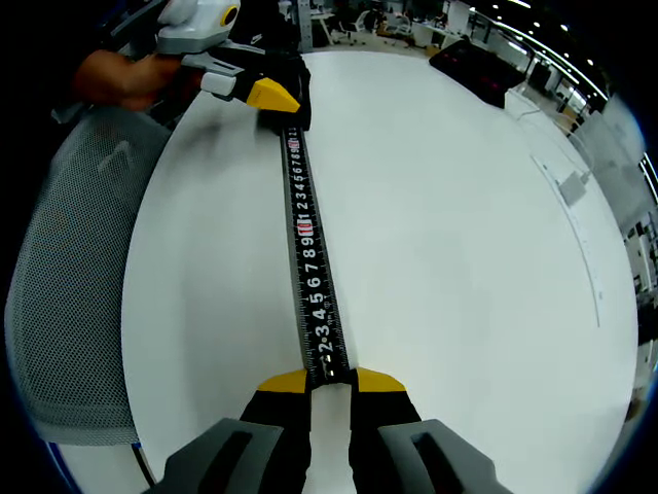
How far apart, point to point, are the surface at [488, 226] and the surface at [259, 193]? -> 20.3 cm
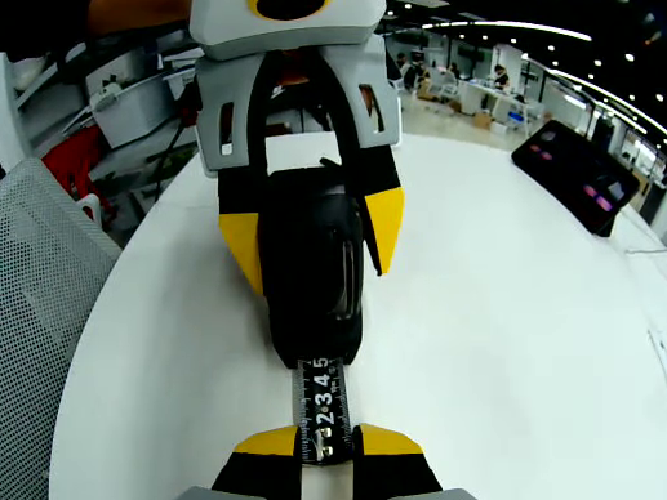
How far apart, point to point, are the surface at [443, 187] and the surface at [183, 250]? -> 29.7 cm
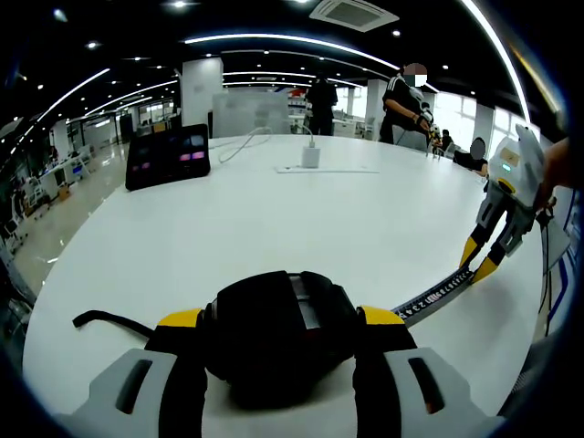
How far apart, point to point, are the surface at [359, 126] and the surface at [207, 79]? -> 422.3 cm
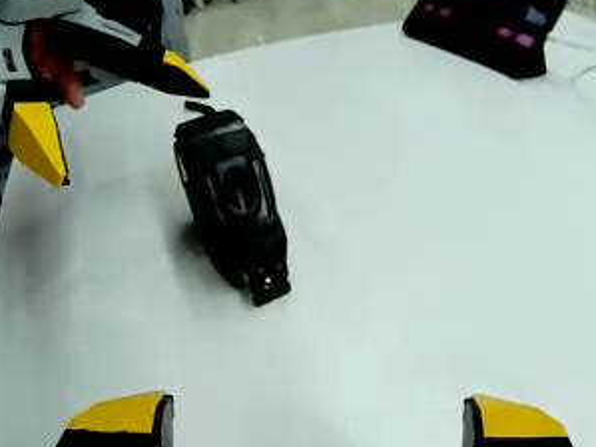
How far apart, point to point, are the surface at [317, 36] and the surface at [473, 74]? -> 25.9 cm
